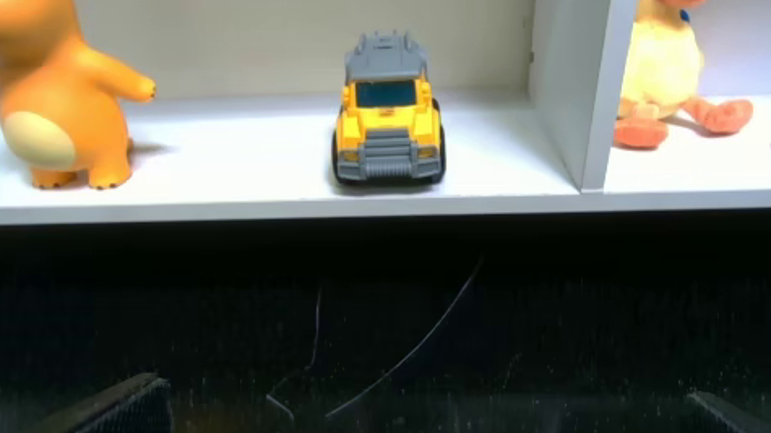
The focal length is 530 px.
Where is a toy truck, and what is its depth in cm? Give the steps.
Location: (390, 135)
Endpoints: (342, 109), (439, 107)
Size in pixels = sqrt((439 - 342)^2 + (109 - 107)^2) = 97 px
Actual size: about 5.3 cm
Depth = focal length * actual size / size in pixels = 530 * 5.3 / 97 = 29.0 cm
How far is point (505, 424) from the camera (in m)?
0.276
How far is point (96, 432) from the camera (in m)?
0.078
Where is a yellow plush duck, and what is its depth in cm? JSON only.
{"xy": [663, 62], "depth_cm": 32.8}
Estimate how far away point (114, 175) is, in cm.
32.2
